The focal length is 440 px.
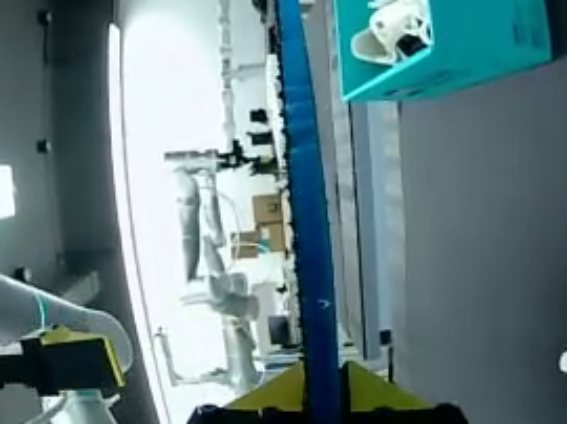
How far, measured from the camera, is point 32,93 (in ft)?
13.546

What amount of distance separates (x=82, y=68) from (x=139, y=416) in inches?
169.20

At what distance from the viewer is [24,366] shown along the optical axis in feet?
0.546

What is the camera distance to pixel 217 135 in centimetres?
467.3

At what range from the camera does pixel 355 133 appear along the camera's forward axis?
120.3cm

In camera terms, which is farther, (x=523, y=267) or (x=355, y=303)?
(x=355, y=303)

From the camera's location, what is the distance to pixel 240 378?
1.962m

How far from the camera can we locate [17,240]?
378.2 cm

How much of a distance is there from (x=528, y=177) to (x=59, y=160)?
5.127 meters

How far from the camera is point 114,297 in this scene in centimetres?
491.5

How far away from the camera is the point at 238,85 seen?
13.543 ft

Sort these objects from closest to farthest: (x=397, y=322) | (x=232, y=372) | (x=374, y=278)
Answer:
(x=397, y=322) → (x=374, y=278) → (x=232, y=372)

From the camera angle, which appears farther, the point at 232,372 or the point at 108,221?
the point at 108,221

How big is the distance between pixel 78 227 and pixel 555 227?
5139mm

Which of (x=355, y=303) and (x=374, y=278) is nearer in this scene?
(x=374, y=278)

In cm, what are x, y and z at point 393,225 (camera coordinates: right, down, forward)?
(23.9, 3.0, 93.6)

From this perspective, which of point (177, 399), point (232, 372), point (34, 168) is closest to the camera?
point (232, 372)

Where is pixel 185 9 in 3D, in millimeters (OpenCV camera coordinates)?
(-1130, -2233, 4467)

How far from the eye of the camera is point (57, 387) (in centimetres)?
16.5

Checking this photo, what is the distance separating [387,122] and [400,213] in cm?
19.6

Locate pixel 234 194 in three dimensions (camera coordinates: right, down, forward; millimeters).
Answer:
(-520, -186, 4619)

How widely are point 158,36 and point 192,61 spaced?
513mm

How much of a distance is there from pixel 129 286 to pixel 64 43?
2955 millimetres
